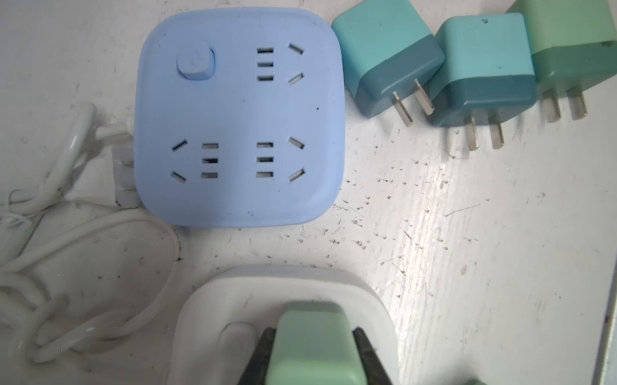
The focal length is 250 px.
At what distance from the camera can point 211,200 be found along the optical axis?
0.11 meters

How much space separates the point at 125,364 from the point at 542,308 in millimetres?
229

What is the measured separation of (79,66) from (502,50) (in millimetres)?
233

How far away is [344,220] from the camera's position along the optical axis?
0.14 metres

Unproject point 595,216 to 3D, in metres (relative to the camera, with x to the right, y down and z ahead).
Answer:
(0.159, 0.013, 0.134)

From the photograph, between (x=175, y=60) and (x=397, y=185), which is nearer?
(x=175, y=60)

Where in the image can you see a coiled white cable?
[57, 250]

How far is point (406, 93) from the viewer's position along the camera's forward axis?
0.442 ft

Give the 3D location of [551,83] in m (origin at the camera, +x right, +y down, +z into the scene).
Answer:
(0.120, -0.050, 0.121)

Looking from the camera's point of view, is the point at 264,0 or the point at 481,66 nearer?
the point at 481,66

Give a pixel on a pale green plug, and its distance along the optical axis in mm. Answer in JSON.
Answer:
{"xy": [568, 40], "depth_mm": 117}

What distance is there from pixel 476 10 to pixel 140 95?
0.19 metres

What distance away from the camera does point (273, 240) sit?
139 mm

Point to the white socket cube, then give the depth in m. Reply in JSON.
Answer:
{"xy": [286, 300], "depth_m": 0.106}

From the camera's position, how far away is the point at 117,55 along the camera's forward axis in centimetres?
15.3

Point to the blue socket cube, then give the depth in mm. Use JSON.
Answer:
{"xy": [238, 116], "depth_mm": 115}

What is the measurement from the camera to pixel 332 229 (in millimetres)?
138

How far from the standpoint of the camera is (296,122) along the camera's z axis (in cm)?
11.3

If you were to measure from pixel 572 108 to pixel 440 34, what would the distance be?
81mm

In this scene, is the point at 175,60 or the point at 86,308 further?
the point at 86,308

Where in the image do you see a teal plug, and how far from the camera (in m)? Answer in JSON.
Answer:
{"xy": [385, 47], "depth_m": 0.119}

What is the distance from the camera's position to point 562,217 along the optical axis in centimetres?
13.4
